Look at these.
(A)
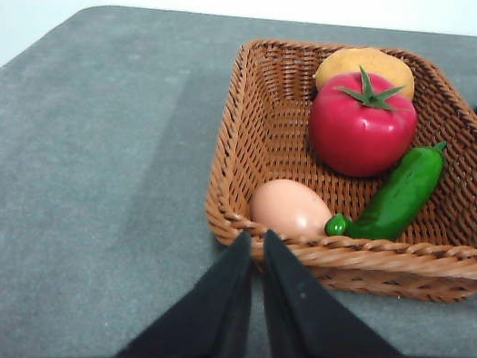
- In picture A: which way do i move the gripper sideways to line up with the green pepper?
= right
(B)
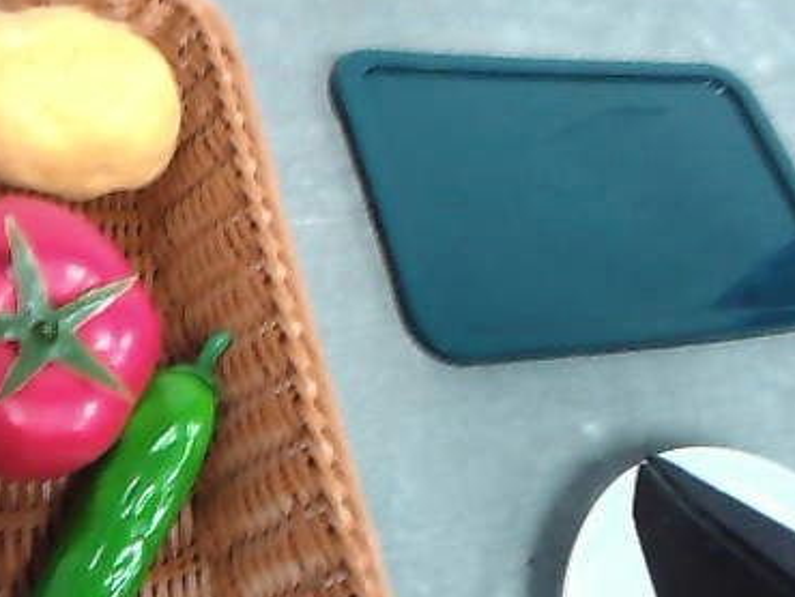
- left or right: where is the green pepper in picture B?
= left
